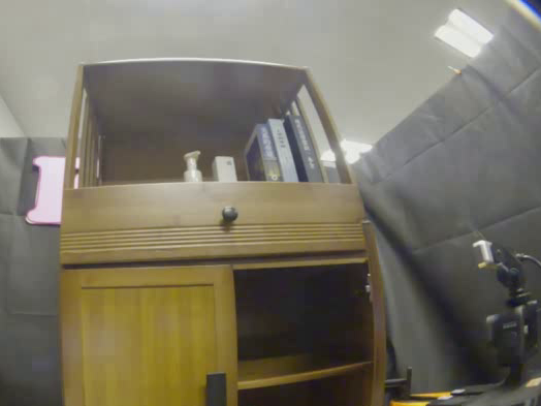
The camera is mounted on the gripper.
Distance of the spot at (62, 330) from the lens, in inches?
15.6 in
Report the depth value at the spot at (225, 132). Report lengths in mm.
1077 mm
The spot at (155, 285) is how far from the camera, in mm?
481 mm
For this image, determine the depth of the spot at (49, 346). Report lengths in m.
0.769 m
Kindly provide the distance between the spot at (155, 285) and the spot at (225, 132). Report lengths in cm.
72.6 cm
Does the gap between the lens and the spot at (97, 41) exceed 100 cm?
yes
